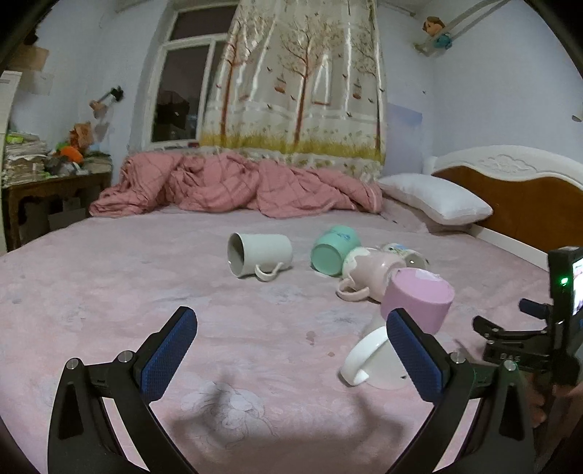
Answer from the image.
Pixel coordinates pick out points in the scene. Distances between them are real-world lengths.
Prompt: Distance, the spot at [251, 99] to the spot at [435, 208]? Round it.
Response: approx. 117 centimetres

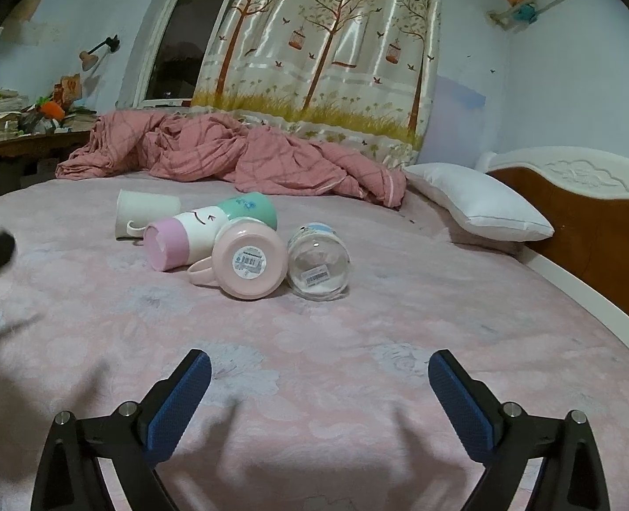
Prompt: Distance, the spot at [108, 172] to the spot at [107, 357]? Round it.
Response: approx. 103 centimetres

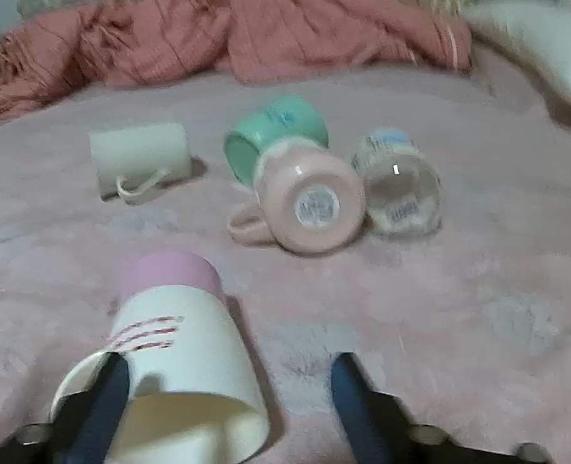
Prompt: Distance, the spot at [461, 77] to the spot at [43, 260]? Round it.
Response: approx. 110 centimetres

